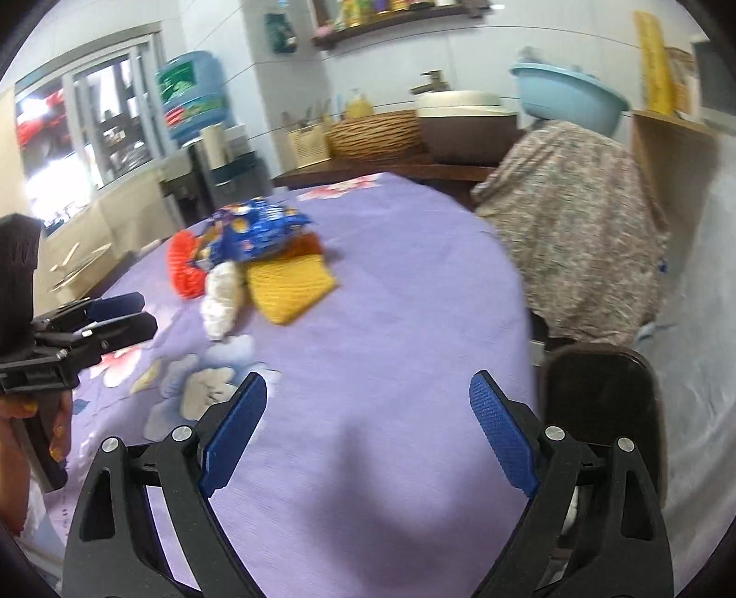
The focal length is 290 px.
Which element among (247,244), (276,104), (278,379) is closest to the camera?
(278,379)

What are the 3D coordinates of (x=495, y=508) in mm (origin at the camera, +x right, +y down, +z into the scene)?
(72, 119, 117)

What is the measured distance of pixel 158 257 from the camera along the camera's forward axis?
1.616 feet

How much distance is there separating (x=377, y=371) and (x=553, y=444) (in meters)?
0.14

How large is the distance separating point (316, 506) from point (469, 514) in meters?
0.08

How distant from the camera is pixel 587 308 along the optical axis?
59.9cm

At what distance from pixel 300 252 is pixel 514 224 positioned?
21.27 inches

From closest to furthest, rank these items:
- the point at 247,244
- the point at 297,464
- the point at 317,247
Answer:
1. the point at 297,464
2. the point at 247,244
3. the point at 317,247

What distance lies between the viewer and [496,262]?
0.821ft

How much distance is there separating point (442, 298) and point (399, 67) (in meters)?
1.13

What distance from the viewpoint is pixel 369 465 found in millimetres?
141

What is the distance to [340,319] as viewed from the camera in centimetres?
24.2

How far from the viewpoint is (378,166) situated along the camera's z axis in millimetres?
733

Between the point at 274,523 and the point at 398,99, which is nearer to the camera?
the point at 274,523

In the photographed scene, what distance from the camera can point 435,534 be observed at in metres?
0.10

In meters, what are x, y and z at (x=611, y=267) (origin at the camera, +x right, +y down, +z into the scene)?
(0.612, -0.078, 0.517)

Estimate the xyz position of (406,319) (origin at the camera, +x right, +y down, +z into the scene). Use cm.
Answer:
(3.0, 1.6, 22.2)

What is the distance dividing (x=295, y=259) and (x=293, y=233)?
34mm

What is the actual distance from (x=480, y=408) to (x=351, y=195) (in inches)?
16.15

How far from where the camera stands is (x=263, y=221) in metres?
0.27

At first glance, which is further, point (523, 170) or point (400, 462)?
point (523, 170)

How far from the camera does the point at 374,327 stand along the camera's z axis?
225 millimetres

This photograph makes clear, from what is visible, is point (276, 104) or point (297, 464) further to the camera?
point (276, 104)
